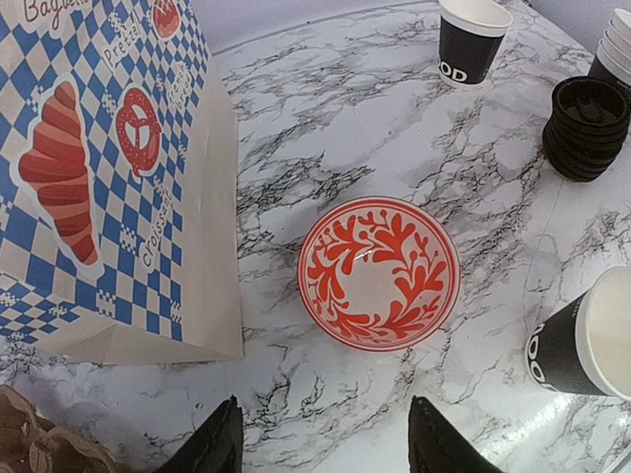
> Sideways distance, fingertips to the black lid @ (590, 105)?
0.287 metres to the right
> Do we move right or left to line up with the red patterned bowl @ (380, 266)?
right
> How far the fingers are from the cup @ (474, 25)?
0.380 metres
> What is the depth gap between the gripper fingertips and the red patterned bowl @ (380, 266), along the approach direction only?
0.178 metres
> In the robot's wrist image, does the tool tip move up or down to aim at the black lid @ (590, 105)?
up
